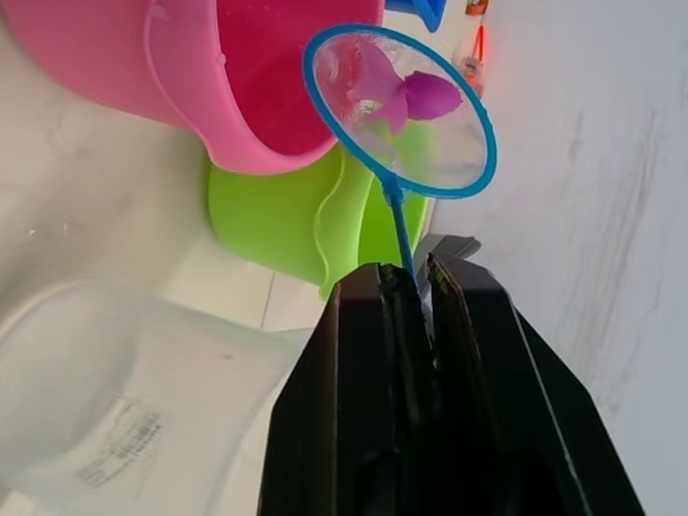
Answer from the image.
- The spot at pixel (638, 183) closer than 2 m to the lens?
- yes
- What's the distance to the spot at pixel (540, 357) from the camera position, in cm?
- 6.5 cm
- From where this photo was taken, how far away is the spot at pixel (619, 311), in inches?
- 27.3 in
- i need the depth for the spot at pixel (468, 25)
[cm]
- 67.8 cm
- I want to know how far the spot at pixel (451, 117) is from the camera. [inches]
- 7.8 in
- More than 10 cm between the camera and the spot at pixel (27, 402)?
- yes
